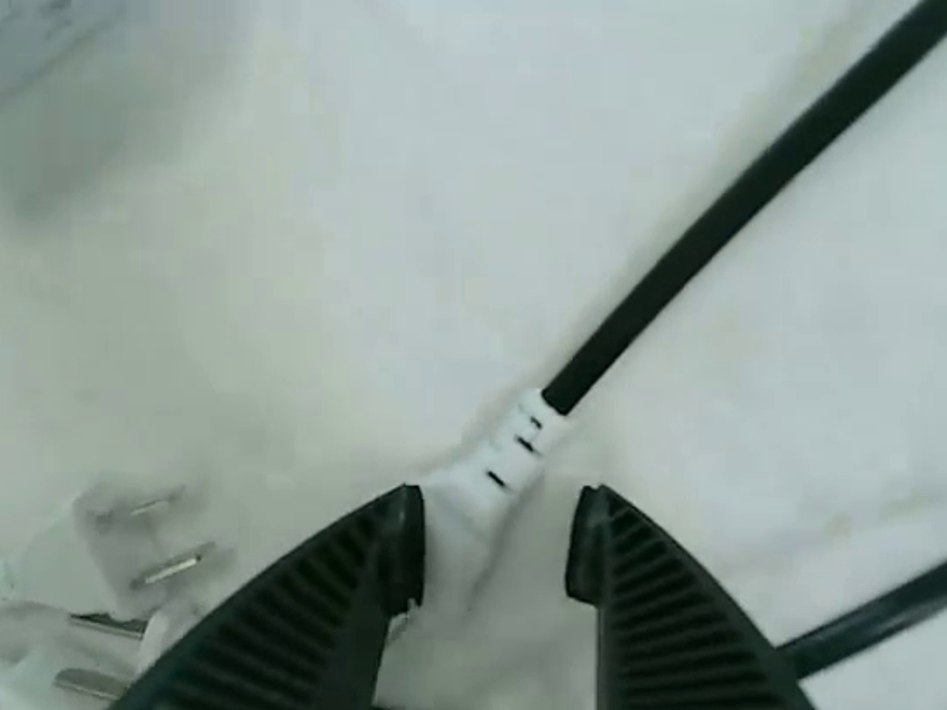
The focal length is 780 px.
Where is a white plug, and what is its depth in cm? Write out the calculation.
Position in the image: (96, 562)
Edges: (55, 520), (115, 619)
Size in pixels = sqrt((115 - 55)**2 + (619 - 520)**2) = 116 px
True size ~ 1.9 cm
Distance = focal length * true size / size in pixels = 780 * 1.9 / 116 = 12.8 cm
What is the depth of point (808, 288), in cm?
10.9
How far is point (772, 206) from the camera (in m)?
0.11
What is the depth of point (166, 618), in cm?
13.7
